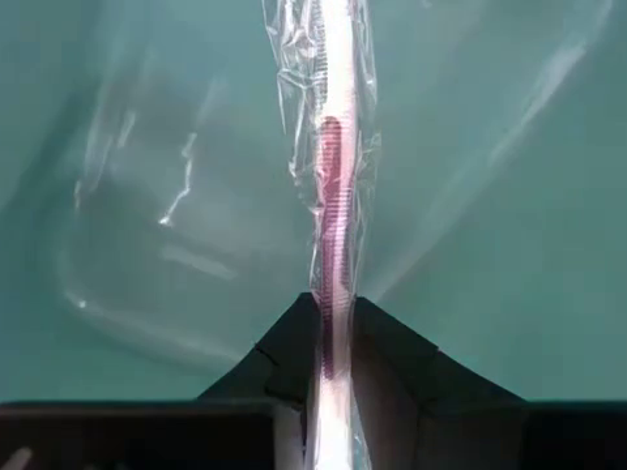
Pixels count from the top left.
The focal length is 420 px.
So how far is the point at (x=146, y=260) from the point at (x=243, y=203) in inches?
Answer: The Euclidean distance from the point at (x=146, y=260) to the point at (x=243, y=203) measures 2.1 inches.
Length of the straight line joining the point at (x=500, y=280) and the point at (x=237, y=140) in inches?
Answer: The direct distance between the point at (x=500, y=280) and the point at (x=237, y=140) works out to 4.5 inches.
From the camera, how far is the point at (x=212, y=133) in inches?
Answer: The point at (x=212, y=133) lies at roughly 6.3 inches from the camera.
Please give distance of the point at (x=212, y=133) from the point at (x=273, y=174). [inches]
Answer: From the point at (x=212, y=133) to the point at (x=273, y=174) it is 1.1 inches.
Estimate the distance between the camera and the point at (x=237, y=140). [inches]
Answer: Along the camera's viewing axis, the point at (x=237, y=140) is 6.4 inches out.
